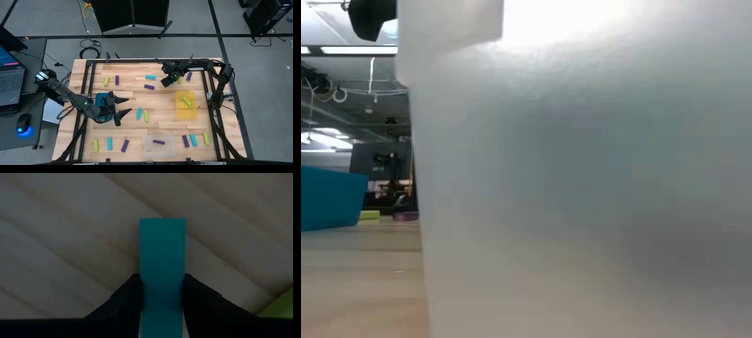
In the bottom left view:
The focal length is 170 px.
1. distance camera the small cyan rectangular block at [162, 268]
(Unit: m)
0.096 m.
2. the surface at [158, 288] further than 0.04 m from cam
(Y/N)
Y.
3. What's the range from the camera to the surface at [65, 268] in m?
0.101 m.
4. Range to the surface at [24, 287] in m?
0.102 m.
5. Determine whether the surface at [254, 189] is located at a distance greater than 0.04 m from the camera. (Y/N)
Y.
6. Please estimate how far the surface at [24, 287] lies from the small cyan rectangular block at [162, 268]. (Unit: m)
0.082 m.
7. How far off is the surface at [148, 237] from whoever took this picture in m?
0.093 m.
